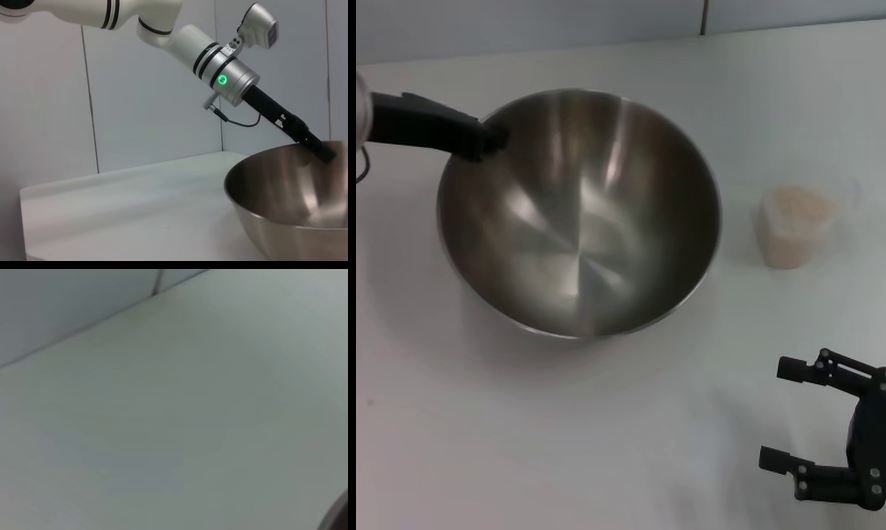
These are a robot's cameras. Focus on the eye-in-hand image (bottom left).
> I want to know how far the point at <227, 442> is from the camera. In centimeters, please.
38.2
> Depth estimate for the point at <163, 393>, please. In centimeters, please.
39.8
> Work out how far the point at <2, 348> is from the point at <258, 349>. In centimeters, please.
16.9
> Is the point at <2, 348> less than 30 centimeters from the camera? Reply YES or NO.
NO.
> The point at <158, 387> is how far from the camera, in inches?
15.7
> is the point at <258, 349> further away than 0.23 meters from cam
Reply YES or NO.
YES.
